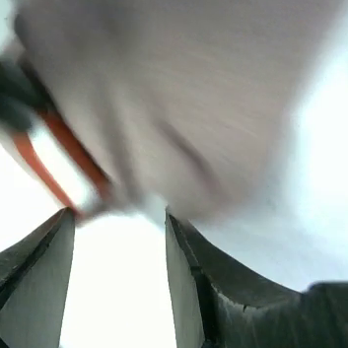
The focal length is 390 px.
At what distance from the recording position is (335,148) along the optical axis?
115 mm

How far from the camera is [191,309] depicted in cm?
8.4

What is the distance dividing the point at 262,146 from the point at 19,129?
0.083 meters

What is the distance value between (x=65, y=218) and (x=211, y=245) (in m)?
0.054

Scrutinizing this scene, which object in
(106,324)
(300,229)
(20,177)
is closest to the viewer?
(300,229)

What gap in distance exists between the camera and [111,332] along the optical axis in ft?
0.780

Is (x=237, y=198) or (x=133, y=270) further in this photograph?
(x=133, y=270)

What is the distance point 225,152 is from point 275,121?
2.1 centimetres

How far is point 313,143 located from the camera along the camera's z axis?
0.384ft

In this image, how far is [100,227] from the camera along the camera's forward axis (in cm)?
18.9

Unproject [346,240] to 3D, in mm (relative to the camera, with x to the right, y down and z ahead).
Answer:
(54, 21, 128)

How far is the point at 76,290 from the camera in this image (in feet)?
0.763

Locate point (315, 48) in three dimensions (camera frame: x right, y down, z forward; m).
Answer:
(0.037, -0.032, 0.104)

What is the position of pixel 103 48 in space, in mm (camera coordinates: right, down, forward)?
(-25, -44, 134)

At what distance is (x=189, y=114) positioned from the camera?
0.433 feet

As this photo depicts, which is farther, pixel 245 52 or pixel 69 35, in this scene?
pixel 69 35

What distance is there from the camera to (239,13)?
0.108 m

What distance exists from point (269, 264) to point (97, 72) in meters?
0.096

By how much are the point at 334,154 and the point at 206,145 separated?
40 mm

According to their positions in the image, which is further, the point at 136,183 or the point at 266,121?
the point at 136,183

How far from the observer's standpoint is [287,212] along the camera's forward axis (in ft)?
0.437

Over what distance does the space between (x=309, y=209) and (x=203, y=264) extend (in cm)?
5.3

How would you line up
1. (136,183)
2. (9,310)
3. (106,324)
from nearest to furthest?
(9,310), (136,183), (106,324)
